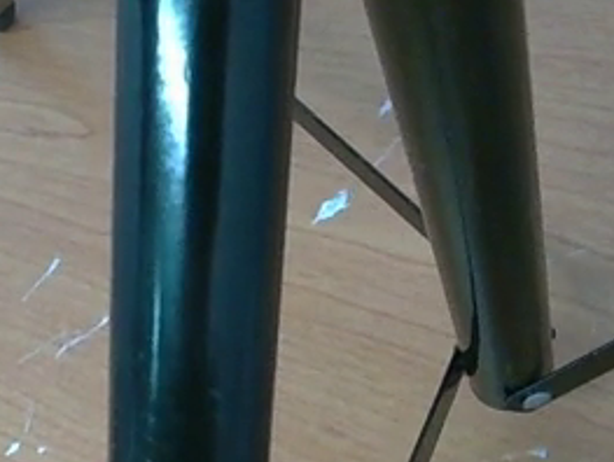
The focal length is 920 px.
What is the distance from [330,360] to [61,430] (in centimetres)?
8.3

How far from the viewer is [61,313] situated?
0.934ft

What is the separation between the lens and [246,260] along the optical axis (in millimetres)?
71

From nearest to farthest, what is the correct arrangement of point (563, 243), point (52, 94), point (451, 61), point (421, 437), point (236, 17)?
point (236, 17) < point (451, 61) < point (421, 437) < point (563, 243) < point (52, 94)

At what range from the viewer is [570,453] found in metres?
0.22

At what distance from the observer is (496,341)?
0.18 metres

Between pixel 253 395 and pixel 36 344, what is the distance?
0.23m

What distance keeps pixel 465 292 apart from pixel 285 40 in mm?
109

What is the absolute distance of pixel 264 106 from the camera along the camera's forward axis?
0.235ft

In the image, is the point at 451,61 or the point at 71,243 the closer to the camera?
the point at 451,61

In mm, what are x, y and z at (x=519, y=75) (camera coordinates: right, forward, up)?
(29, 138, 21)

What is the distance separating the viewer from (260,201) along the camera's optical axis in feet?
0.24

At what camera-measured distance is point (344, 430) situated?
0.24 m

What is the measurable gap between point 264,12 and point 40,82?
29.6 centimetres

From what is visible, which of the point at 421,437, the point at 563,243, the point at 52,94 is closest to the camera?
the point at 421,437

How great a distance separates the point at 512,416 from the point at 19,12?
25.8 cm

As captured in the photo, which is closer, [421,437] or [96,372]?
[421,437]

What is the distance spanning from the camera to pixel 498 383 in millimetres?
199

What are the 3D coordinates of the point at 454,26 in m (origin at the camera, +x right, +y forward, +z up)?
(0.018, 0.127, 0.026)

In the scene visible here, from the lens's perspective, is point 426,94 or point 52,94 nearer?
point 426,94

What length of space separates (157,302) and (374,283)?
19.4 centimetres

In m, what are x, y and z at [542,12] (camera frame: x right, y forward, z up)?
(0.069, 0.298, 0.064)

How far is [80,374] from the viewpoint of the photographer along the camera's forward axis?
0.27 meters
